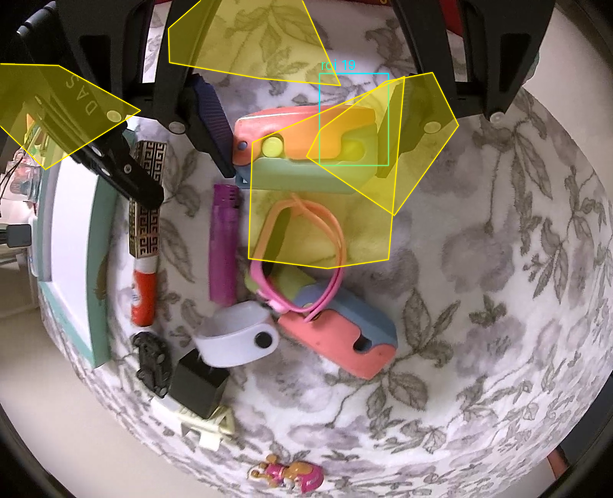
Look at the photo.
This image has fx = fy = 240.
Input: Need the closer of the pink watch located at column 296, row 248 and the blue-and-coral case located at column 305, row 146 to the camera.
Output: blue-and-coral case
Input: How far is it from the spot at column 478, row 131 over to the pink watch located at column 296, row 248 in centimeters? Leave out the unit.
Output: 14.7
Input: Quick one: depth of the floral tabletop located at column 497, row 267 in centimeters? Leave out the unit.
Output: 12.1
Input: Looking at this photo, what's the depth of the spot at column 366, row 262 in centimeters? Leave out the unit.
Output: 13.7
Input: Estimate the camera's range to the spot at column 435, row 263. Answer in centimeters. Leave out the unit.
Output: 13.0
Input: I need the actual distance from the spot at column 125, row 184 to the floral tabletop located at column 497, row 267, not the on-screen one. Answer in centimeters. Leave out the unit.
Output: 24.2
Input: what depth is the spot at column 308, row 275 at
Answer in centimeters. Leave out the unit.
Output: 13.6
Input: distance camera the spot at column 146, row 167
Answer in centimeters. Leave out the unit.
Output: 12.2
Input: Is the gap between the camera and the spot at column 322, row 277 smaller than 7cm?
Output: Nope
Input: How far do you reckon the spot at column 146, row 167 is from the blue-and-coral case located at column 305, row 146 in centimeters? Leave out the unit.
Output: 10.6
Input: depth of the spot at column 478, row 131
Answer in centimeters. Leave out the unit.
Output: 11.7
